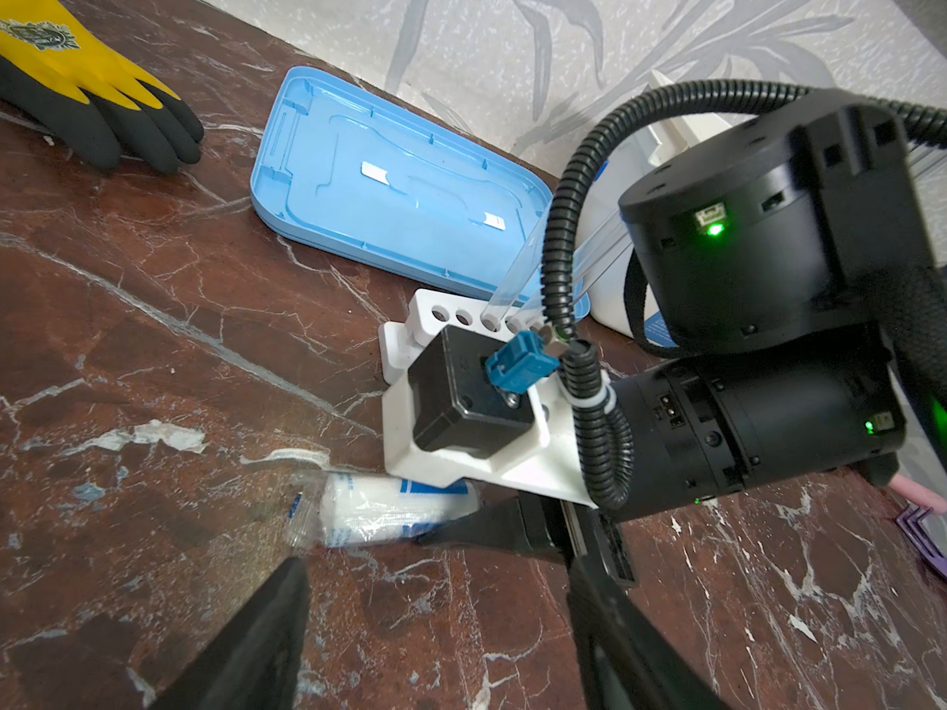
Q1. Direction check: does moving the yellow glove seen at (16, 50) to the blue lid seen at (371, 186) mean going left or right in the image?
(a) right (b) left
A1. (a) right

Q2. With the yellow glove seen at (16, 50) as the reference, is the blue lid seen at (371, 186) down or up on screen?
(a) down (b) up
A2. (a) down

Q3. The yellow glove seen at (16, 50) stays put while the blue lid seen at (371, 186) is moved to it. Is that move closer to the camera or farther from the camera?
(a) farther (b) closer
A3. (b) closer

